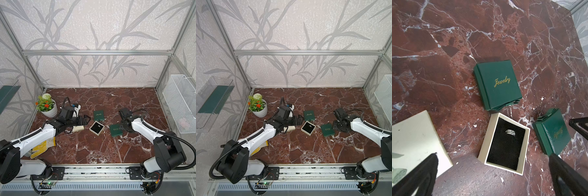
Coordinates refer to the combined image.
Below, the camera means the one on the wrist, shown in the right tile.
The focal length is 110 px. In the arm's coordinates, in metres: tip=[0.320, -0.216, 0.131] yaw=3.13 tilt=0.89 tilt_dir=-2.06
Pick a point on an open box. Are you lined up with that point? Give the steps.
Open box: pixel (490, 137)
Where the gripper would land if lowered straight down: (461, 145)
Offset right in the image ≈ 0.045 m
Offset up in the image ≈ 0.014 m
Image right, in the arm's axes = (cos(yaw), sin(yaw)) = (cos(3.13), sin(3.13)) = (-1.000, 0.012)
Image up, in the arm's axes = (-sin(yaw), cos(yaw)) = (-0.012, -1.000)
Move = offset right · image right + offset up · image up = 0.045 · (-1.000, 0.012) + 0.014 · (-0.012, -1.000) = (-0.045, -0.013) m
Target = tip + move = (0.320, -0.216) + (-0.045, -0.013) = (0.275, -0.229) m
Length of the move = √((-0.045)² + (-0.013)²) = 0.047 m
Lined up (within 0.02 m)? 0.047 ≥ 0.02, so no
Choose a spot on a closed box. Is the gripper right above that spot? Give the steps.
Closed box: pixel (498, 84)
Where the gripper would land if lowered straight down: (461, 145)
Offset right in the image ≈ 0.055 m
Offset up in the image ≈ 0.107 m
Image right, in the arm's axes = (cos(yaw), sin(yaw)) = (cos(3.13), sin(3.13)) = (-1.000, 0.012)
Image up, in the arm's axes = (-sin(yaw), cos(yaw)) = (-0.012, -1.000)
Move = offset right · image right + offset up · image up = 0.055 · (-1.000, 0.012) + 0.107 · (-0.012, -1.000) = (-0.056, -0.106) m
Target = tip + move = (0.320, -0.216) + (-0.056, -0.106) = (0.264, -0.322) m
Length of the move = √((-0.056)² + (-0.106)²) = 0.120 m
Lined up (within 0.02 m)? 0.120 ≥ 0.02, so no
